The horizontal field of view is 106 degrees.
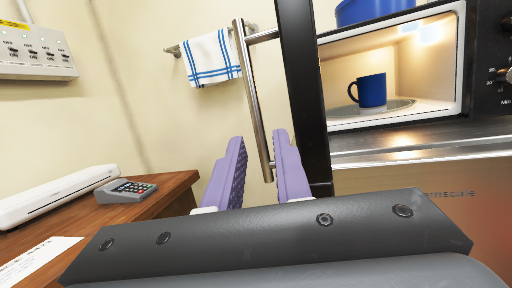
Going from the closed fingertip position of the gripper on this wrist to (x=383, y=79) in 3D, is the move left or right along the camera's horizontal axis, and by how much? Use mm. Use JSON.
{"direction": "right", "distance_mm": 368}

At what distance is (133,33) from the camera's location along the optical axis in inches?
41.49

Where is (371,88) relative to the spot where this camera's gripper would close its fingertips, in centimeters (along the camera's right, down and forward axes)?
(33.8, -16.3, 42.4)

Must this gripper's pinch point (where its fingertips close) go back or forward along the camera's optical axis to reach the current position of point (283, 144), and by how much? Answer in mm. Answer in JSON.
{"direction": "back", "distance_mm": 29}

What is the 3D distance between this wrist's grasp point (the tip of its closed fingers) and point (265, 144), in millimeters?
58

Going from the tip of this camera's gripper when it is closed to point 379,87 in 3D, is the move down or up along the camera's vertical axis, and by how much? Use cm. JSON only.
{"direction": "up", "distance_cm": 16.5}

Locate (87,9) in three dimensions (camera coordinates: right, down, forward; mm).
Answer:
(-907, -724, 1054)

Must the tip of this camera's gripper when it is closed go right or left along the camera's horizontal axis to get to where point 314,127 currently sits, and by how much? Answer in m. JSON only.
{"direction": "right", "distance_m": 0.049}

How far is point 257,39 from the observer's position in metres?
0.184

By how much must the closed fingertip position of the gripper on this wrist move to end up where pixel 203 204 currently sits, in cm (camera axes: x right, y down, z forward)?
(-2.7, 2.8, -6.2)

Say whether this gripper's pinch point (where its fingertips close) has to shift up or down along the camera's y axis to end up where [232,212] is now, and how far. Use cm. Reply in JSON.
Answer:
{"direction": "down", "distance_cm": 2.3}

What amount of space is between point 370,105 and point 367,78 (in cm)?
8.0

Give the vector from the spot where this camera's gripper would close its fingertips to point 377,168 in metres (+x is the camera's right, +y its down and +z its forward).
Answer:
(0.221, 0.046, 0.209)

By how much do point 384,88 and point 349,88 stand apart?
0.106 meters

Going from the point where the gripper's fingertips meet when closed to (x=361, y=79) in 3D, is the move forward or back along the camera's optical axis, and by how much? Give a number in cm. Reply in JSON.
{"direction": "forward", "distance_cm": 43.6}

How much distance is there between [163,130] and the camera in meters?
1.178

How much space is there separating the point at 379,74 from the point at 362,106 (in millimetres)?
99

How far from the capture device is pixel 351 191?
38.5cm

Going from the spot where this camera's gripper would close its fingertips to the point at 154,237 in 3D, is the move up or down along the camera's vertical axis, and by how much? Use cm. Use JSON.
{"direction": "down", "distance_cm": 3.1}

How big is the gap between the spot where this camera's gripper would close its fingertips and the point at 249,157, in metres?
0.934
